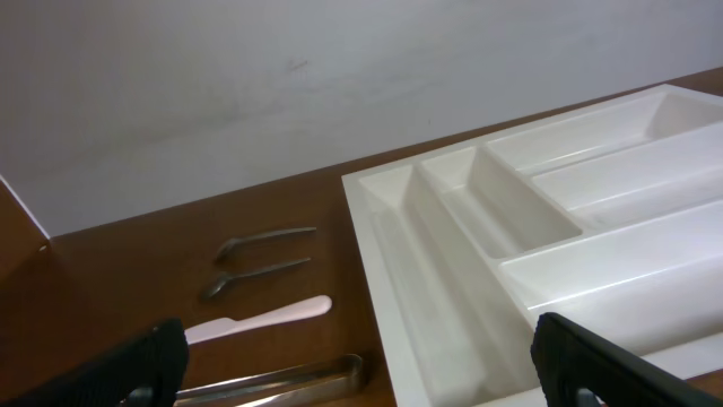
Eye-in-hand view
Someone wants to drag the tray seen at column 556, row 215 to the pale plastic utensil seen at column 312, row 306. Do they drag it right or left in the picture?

Left.

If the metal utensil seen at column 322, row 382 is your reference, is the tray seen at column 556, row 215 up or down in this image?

Up.

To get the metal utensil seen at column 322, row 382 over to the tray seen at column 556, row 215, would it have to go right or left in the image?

Right.

